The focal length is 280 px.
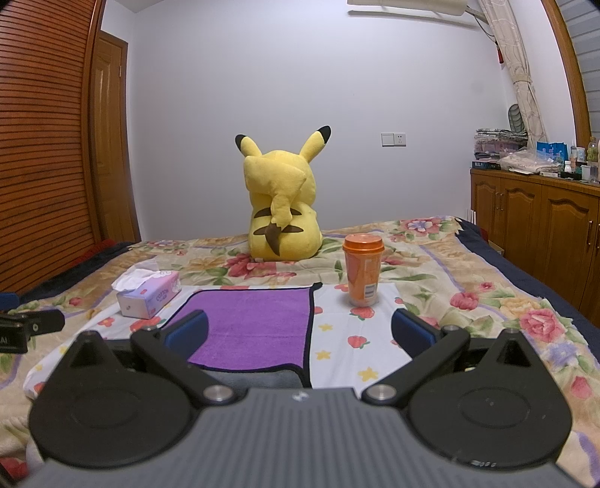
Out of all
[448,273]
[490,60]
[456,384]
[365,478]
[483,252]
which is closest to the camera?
[365,478]

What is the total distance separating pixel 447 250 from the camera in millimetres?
852

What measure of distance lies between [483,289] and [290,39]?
74.50 inches

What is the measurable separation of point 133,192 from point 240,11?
164.4 centimetres

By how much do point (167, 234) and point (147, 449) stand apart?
2230 millimetres

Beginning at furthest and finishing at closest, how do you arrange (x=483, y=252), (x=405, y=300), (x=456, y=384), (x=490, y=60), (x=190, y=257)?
(x=490, y=60), (x=190, y=257), (x=483, y=252), (x=405, y=300), (x=456, y=384)

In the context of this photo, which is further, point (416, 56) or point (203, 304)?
point (416, 56)

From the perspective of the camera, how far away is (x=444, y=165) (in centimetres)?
171.7

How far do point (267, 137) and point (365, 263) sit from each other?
1.507m

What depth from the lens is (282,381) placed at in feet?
1.068

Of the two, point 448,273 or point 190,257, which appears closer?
point 448,273

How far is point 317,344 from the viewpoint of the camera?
436 millimetres

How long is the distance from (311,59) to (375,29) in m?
0.541

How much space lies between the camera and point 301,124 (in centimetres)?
172.3

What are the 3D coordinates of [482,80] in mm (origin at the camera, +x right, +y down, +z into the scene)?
(1351, -1244, 1472)

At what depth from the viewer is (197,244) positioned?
3.770 feet

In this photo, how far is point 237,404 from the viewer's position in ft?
0.170

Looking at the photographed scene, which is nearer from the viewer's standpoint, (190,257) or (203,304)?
(203,304)

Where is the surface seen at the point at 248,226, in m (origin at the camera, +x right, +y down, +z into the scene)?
(-0.380, -0.147, 1.946)

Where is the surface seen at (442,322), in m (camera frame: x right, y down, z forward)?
(0.273, 0.147, 0.477)

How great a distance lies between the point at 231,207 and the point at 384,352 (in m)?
1.700

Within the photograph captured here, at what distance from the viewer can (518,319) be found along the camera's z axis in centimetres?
42.7

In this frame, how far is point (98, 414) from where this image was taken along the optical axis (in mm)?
39
